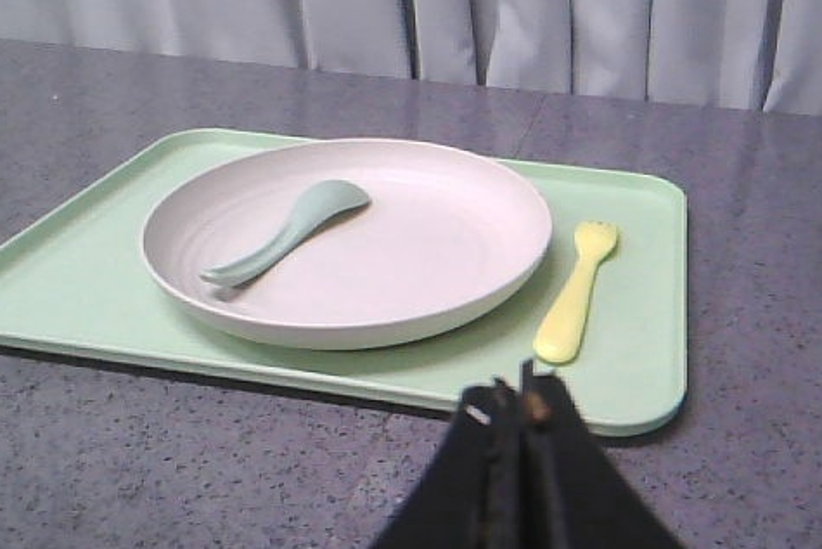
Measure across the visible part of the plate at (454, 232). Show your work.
Real span ≈ 21.5 cm
Edges: (141, 244), (547, 244)
Span in the image = 547 - 141 = 406 px
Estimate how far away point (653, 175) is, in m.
0.630
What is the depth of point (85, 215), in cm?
53.8
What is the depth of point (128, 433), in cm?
36.9
